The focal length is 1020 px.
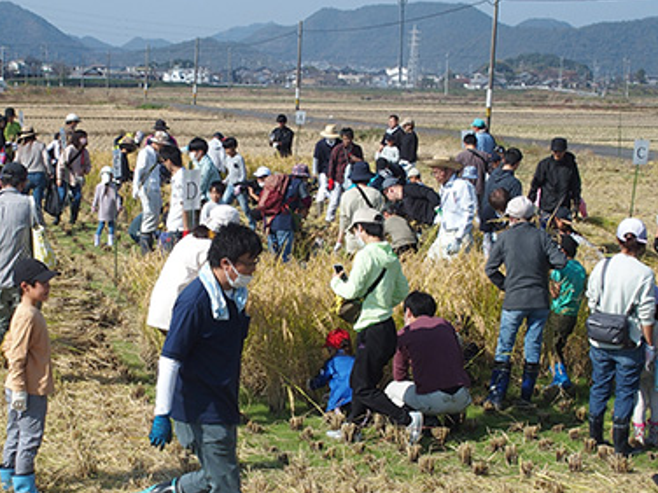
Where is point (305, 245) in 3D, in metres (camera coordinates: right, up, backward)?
(-0.28, 0.01, -12.08)

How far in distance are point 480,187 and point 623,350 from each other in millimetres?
6056

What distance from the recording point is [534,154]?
3177cm

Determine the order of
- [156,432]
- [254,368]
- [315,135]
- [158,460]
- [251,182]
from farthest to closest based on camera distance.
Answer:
[315,135] > [251,182] > [254,368] > [158,460] > [156,432]

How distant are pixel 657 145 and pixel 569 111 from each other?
3922 centimetres

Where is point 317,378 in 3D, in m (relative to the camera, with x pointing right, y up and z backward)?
(-0.08, -0.96, -7.42)

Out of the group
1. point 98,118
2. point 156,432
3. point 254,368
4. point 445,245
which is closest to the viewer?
point 156,432

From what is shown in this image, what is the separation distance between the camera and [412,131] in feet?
52.1

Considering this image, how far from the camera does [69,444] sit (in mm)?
6447

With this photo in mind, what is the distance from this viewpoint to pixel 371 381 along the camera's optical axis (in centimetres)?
682

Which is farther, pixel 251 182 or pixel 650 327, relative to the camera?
pixel 251 182

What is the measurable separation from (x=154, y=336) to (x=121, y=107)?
57.5 m

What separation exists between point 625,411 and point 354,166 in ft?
12.7

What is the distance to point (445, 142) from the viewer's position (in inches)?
1481

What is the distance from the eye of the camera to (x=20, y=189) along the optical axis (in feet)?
24.6

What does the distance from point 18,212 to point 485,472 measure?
3.69 metres

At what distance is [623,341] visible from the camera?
6493 millimetres

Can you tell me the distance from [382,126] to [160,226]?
39.2m

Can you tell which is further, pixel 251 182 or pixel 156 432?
pixel 251 182

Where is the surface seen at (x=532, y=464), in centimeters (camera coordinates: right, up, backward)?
(127, -137, -654)

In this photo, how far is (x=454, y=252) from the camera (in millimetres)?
10153

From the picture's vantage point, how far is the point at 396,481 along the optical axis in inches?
242

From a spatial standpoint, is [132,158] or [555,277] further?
[132,158]
